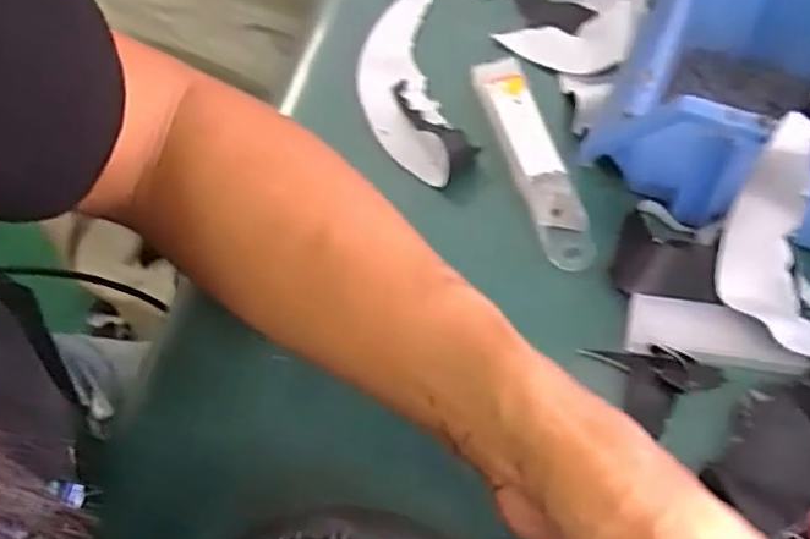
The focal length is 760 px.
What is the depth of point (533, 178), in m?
0.380
